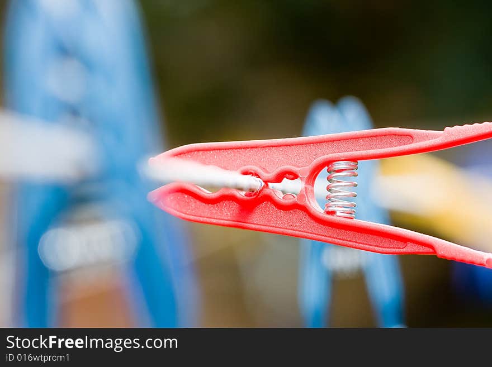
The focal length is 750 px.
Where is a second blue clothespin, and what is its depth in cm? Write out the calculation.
Position in the image: (349, 257)
Edges: (340, 100), (379, 324)
Size in pixels = sqrt((379 - 340)**2 + (324 - 100)**2) = 227 px
Physical size ~ 8.1 cm
Depth = focal length * physical size / size in pixels = 750 * 8.1 / 227 = 26.8 cm
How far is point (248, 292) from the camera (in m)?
0.26
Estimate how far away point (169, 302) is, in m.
0.24
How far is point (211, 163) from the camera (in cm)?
15.4
